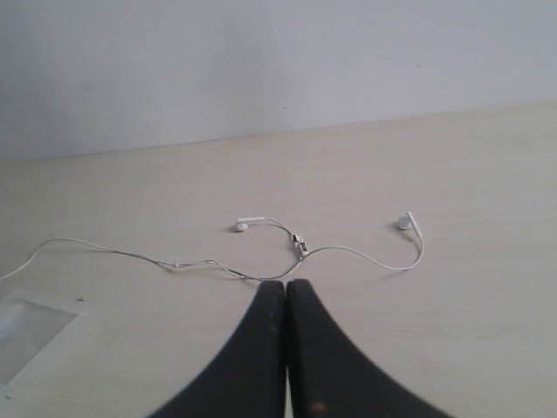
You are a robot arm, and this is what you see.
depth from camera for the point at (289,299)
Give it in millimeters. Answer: I'd estimate 104 millimeters.
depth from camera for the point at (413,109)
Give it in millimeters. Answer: I'd estimate 713 millimeters.
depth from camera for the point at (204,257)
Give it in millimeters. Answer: I'd estimate 493 millimeters.
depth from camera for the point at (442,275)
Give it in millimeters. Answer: I'd estimate 406 millimeters.
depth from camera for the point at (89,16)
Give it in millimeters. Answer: I'd estimate 672 millimeters.
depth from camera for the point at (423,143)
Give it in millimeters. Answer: I'd estimate 630 millimeters.
